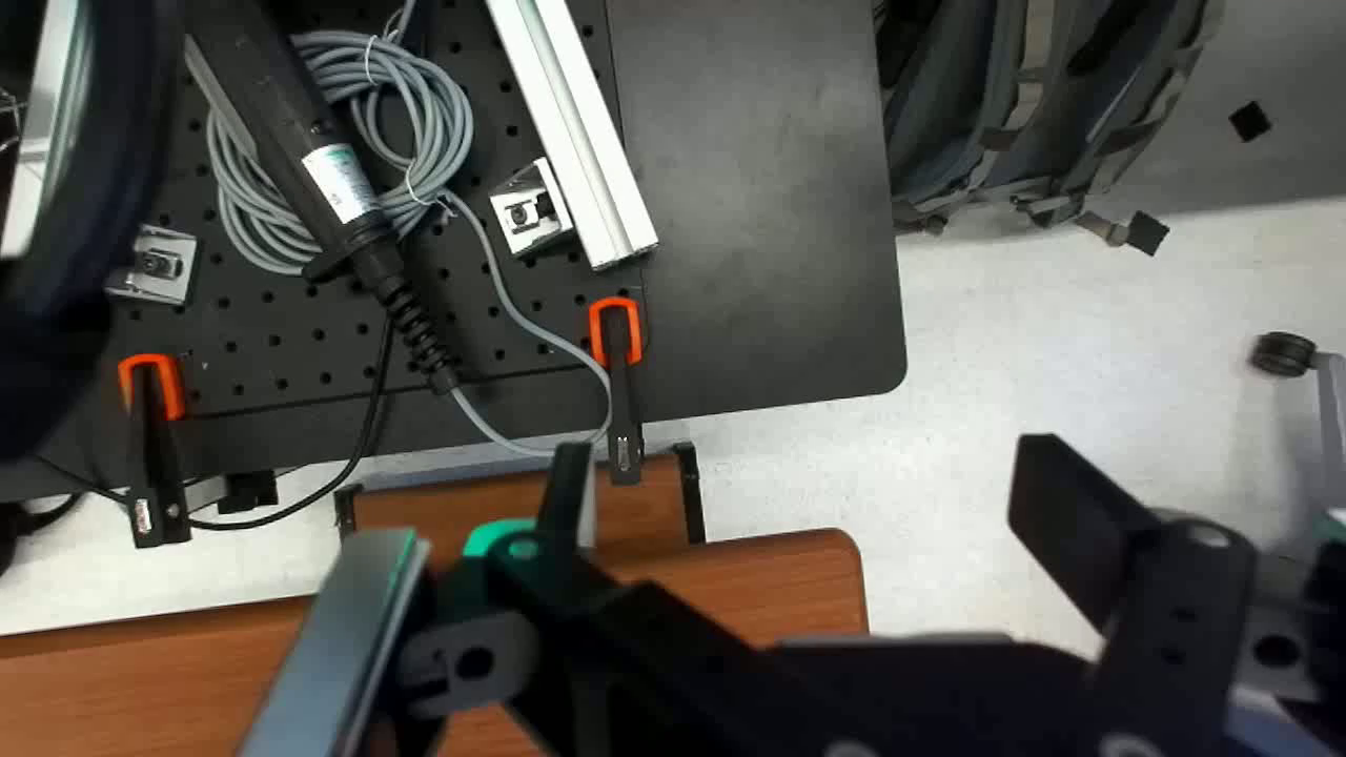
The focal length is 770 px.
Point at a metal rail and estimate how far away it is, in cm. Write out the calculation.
Pixel: (578, 136)
Opposite edges: (540, 137), (608, 109)
Apparent size = sqrt((608 - 540)^2 + (137 - 109)^2) = 74 px
Physical size: about 4.1 cm
Distance from the camera = focal length * physical size / apparent size = 770 * 4.1 / 74 = 42.7 cm
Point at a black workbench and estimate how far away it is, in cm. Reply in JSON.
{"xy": [758, 190], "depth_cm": 46.8}
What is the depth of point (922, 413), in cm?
124.4
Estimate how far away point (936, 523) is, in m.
1.254
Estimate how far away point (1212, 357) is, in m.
1.228
